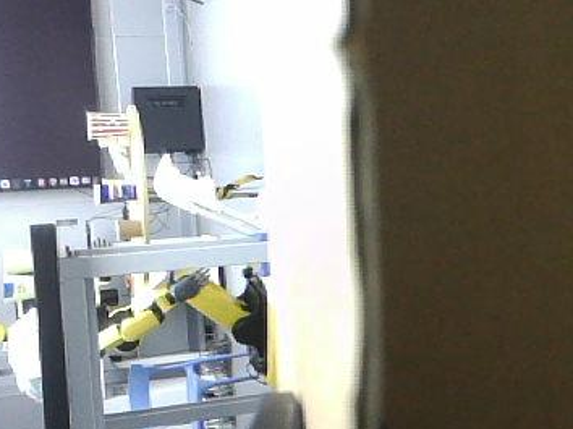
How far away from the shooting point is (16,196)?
182.30 inches

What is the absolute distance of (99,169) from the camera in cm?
471.9

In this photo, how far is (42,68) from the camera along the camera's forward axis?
15.168 ft

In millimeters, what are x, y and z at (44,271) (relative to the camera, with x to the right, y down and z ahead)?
(-509, 120, 1704)

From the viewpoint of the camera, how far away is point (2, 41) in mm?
4568

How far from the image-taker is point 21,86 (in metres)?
4.605

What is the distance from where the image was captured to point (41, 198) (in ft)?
15.294

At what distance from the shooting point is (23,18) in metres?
4.583

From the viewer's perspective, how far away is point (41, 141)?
4.644 meters

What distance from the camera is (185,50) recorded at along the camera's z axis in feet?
15.576

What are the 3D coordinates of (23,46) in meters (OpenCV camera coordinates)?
(-1.469, -0.941, 4.593)

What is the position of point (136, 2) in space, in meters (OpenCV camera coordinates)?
(-0.860, -1.221, 4.705)
